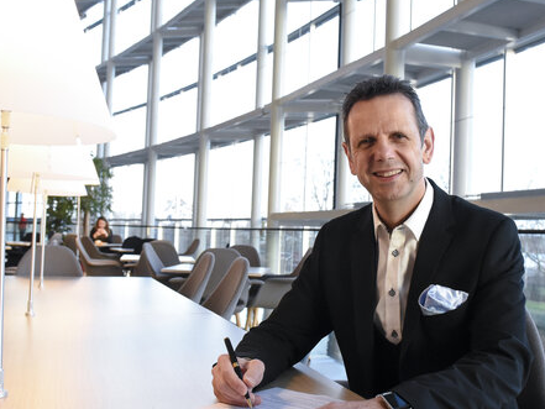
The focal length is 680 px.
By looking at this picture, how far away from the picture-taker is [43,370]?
4.82ft

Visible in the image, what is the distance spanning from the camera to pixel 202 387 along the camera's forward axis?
1341 millimetres

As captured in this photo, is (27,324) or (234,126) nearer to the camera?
(27,324)

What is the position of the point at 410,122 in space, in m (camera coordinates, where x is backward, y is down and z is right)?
(-1.56, -0.19, 0.32)

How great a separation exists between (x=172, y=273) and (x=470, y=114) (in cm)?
459

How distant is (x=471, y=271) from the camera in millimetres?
1385

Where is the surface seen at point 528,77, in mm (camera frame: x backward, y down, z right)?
(-7997, -1495, 3008)

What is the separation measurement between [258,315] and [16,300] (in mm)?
4976

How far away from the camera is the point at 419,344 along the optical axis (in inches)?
54.9

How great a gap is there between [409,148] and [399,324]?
0.39 metres

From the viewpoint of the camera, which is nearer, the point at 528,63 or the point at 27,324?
the point at 27,324

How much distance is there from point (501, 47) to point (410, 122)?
23.9 ft

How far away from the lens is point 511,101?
802cm

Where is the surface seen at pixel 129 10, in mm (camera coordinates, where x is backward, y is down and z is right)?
(-19490, -5459, -4030)

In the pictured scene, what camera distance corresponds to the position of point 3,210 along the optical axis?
128cm

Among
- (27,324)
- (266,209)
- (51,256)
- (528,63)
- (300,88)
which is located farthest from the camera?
(266,209)

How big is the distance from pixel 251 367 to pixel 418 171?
0.59m

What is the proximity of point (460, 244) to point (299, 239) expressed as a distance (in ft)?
22.8

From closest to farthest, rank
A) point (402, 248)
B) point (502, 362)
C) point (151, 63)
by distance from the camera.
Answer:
point (502, 362), point (402, 248), point (151, 63)

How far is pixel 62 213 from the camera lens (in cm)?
1704

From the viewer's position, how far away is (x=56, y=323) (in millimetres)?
2179

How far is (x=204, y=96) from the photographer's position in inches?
587

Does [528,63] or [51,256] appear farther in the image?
[528,63]
